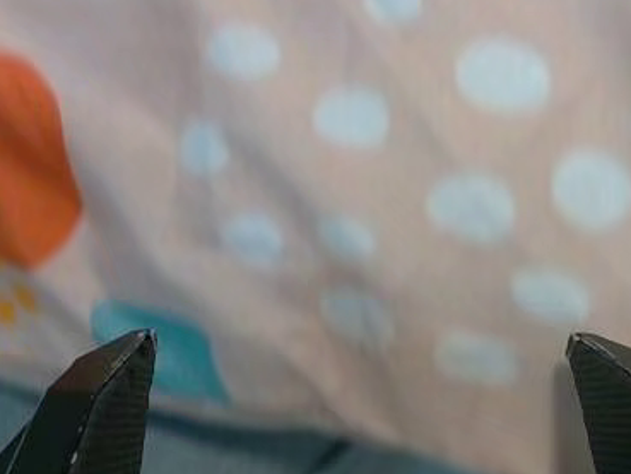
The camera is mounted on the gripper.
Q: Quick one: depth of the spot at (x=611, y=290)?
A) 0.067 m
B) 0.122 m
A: B
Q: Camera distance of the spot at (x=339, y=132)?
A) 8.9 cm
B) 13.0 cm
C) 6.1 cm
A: B
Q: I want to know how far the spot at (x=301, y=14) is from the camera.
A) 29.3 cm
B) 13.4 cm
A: B
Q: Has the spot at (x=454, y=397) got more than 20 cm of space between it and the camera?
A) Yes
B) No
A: B
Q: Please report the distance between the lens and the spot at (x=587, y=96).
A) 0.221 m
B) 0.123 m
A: B
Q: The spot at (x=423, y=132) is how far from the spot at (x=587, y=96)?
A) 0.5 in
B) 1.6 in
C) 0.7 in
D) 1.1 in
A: D
